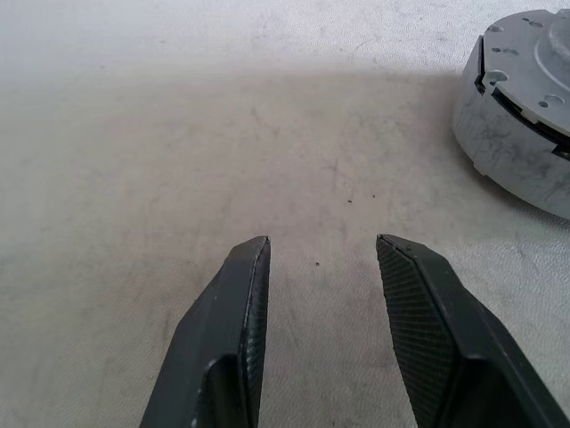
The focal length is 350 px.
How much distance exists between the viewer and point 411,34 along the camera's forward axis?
0.180 metres

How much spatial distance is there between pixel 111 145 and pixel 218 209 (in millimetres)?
54

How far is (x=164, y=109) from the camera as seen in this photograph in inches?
5.78

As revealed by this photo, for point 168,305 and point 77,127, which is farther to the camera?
point 77,127

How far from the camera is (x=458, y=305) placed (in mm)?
70

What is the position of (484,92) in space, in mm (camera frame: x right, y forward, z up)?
(64, 113, 40)

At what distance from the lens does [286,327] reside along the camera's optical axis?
0.096 m

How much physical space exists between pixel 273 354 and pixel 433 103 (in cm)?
12.2

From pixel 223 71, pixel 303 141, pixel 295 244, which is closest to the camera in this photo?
pixel 295 244

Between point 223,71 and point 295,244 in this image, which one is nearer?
point 295,244

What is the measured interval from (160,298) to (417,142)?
10.8cm

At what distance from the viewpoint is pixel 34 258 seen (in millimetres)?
108

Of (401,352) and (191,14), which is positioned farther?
(191,14)

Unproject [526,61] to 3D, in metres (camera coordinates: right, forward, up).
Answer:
(0.081, 0.117, 0.052)

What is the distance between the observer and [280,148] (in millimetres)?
135

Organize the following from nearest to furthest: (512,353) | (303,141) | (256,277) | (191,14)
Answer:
1. (512,353)
2. (256,277)
3. (303,141)
4. (191,14)

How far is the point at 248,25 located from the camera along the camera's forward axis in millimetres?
182

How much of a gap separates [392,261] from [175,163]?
0.083 metres

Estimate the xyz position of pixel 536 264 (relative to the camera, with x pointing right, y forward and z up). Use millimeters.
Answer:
(78, 109, -15)

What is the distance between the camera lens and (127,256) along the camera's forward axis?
109 mm

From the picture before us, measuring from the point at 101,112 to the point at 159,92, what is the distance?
0.026 meters

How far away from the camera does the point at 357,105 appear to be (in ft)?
0.489

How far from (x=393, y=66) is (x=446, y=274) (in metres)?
0.118
